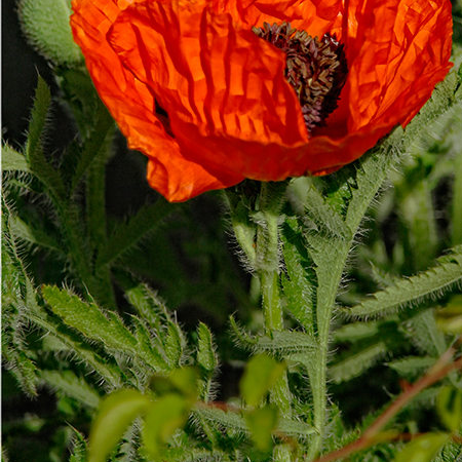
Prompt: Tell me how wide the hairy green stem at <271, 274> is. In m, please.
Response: 0.005

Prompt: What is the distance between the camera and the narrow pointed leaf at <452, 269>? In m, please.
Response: 0.372

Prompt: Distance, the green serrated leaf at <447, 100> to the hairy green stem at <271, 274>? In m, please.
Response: 0.070

